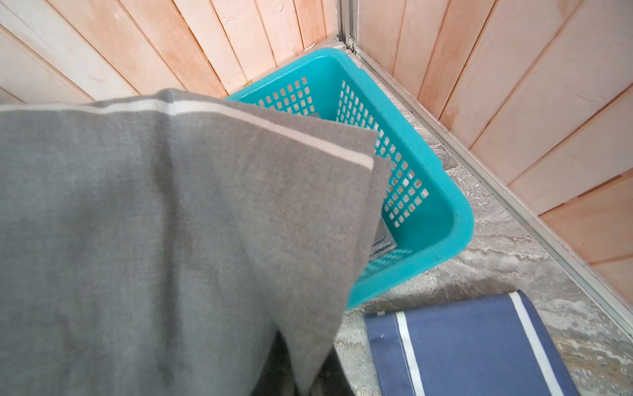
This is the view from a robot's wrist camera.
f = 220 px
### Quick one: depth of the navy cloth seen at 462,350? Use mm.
~218 millimetres

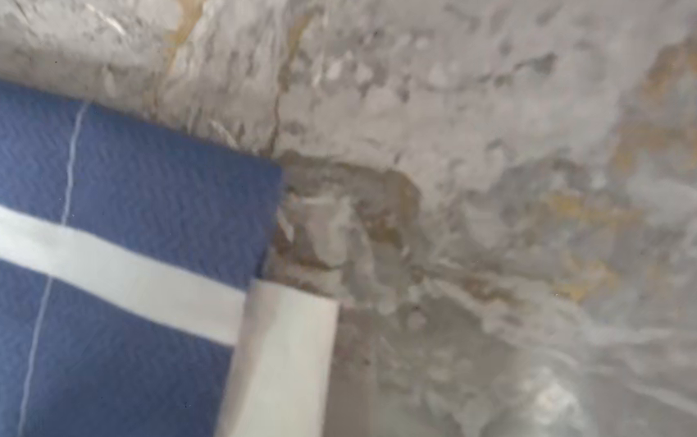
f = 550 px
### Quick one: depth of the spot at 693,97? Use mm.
~92 millimetres

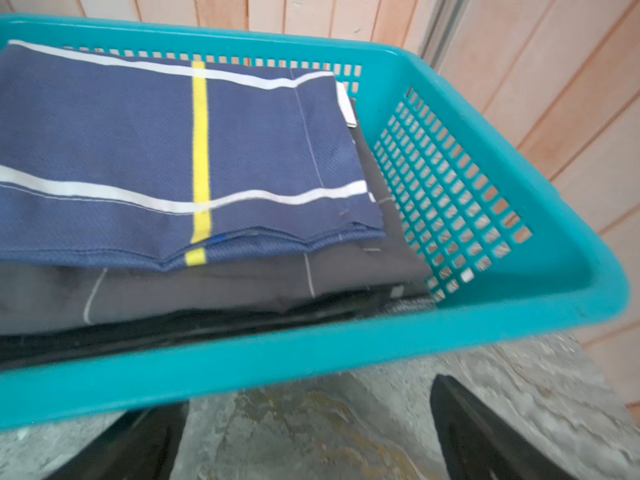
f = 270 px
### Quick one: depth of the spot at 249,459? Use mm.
~152 millimetres

